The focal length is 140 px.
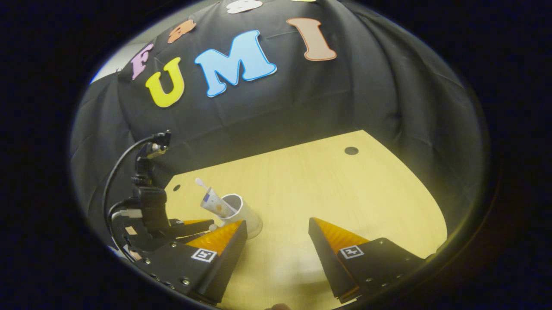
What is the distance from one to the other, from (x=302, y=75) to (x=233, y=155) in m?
0.560

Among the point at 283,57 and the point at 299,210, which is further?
the point at 283,57

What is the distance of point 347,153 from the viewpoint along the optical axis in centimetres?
46.3

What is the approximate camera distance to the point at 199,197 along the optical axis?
47.7 centimetres

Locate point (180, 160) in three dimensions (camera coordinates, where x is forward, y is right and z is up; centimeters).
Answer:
(75.3, -63.2, -1.0)

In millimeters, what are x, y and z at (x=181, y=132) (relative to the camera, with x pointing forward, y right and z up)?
(655, -551, 173)

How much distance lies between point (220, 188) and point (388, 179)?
58.5 cm

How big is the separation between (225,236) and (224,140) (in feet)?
2.105

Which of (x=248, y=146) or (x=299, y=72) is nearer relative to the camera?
(x=299, y=72)

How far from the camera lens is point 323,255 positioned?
86mm

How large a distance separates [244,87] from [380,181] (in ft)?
2.098

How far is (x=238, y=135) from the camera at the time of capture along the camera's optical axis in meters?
0.653

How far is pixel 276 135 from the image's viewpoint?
0.635 meters

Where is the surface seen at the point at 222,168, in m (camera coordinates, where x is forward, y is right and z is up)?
(0.630, -0.259, -0.050)

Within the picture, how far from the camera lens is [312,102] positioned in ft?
1.722

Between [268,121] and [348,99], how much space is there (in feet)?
1.237

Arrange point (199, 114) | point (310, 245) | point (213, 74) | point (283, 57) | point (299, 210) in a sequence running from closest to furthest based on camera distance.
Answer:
1. point (310, 245)
2. point (299, 210)
3. point (283, 57)
4. point (213, 74)
5. point (199, 114)

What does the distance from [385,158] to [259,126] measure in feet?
1.779

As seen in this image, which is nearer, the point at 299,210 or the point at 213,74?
the point at 299,210

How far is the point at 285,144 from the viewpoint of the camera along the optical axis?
66.0 cm

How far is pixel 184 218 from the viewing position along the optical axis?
390 millimetres

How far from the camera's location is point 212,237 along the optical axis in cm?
9.8

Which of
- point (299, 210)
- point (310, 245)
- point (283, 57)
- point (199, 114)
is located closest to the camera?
point (310, 245)
